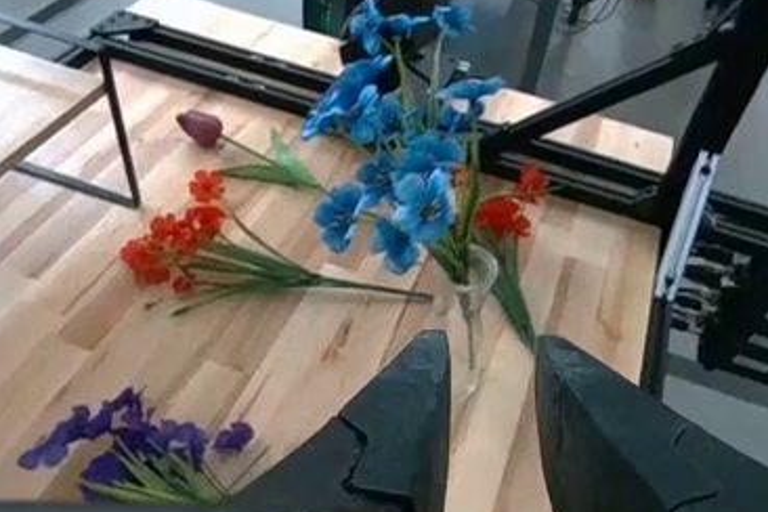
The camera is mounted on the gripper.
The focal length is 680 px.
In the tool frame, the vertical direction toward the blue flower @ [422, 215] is down.
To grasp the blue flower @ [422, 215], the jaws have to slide left.
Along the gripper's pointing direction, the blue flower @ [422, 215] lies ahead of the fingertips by 214 mm.
